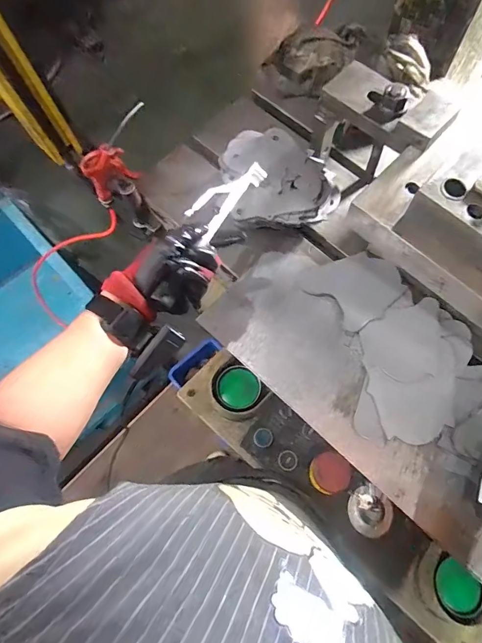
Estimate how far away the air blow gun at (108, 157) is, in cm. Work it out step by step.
Edge pixels: (144, 103), (79, 169)
Real span ~ 14.8 cm
Span in pixels = sqrt((144 - 79)**2 + (169 - 103)**2) = 93 px
Focal length ~ 380 px
Depth = focal length * real span / span in pixels = 380 * 14.8 / 93 = 60.5 cm
